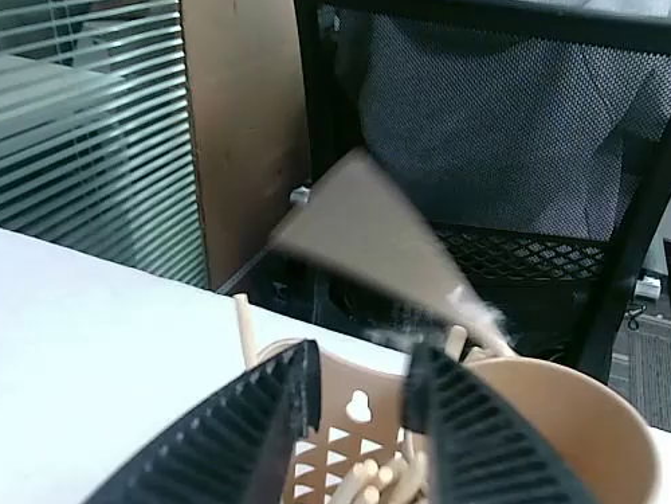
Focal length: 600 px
the point at x=128, y=239 observed depth (cm): 106.4
the point at x=545, y=394 z distance from camera (cm): 21.1
the paper cup at x=581, y=436 observed depth (cm): 20.4
the point at x=251, y=206 depth from viewpoint (cm): 137.0
d(the paper cup at x=581, y=436, the point at x=545, y=394) (cm): 1.8
closer one (the point at x=105, y=191, the point at x=259, y=233): point at x=105, y=191
the point at x=124, y=280 depth value (cm): 54.1
